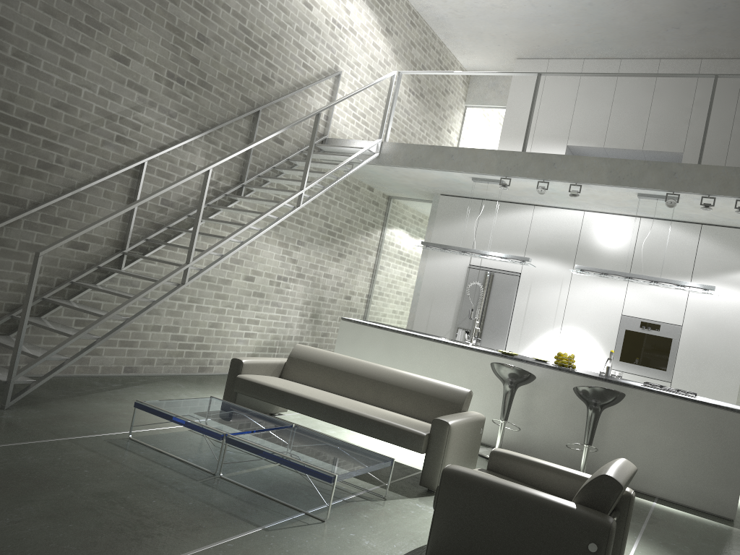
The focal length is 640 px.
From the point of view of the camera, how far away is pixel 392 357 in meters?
7.44

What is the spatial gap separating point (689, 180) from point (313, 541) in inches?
211

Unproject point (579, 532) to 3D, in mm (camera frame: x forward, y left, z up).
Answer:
(2879, -943, -1148)

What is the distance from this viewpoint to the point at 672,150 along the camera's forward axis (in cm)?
1005

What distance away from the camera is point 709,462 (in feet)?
19.1

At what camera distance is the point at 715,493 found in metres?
5.76

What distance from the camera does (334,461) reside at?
3940 mm

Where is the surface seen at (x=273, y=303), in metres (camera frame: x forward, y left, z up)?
(8.43, 1.27, -0.35)

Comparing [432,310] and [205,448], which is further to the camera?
[432,310]

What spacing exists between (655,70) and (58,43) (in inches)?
349

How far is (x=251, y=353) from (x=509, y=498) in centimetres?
560

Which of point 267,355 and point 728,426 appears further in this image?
point 267,355

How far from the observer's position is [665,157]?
10.4 metres

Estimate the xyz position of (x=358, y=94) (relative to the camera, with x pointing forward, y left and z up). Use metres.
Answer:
(9.36, 0.16, 2.67)

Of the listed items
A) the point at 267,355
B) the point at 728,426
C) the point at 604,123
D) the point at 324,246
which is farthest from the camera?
the point at 604,123

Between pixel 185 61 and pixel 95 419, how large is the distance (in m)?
3.71

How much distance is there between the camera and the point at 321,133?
8.73 meters

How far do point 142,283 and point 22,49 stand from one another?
94.0 inches

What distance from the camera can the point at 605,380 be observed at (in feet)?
20.7

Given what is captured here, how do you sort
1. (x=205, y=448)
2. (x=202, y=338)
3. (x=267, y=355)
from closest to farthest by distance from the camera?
(x=205, y=448) → (x=202, y=338) → (x=267, y=355)

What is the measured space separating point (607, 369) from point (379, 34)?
19.2 feet

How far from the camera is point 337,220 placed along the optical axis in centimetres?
943

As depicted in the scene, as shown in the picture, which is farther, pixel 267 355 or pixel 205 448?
pixel 267 355
